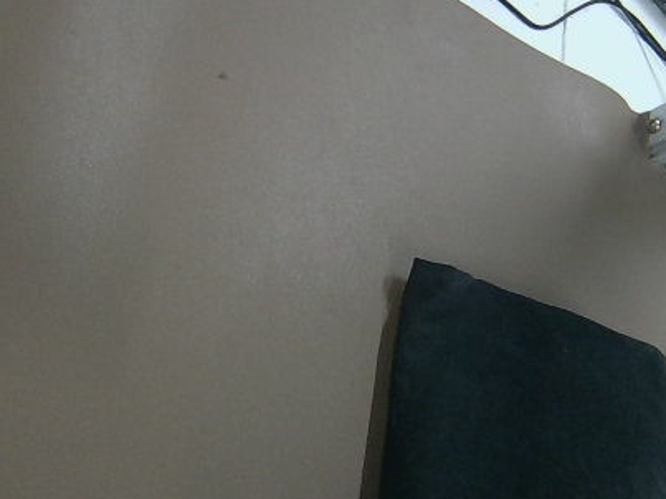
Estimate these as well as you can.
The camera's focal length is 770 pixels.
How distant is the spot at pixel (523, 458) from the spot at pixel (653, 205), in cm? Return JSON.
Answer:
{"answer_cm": 18.6}
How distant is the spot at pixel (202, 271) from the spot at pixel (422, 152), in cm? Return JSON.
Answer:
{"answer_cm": 13.0}
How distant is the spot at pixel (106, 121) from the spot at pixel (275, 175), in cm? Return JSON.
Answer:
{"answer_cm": 7.0}
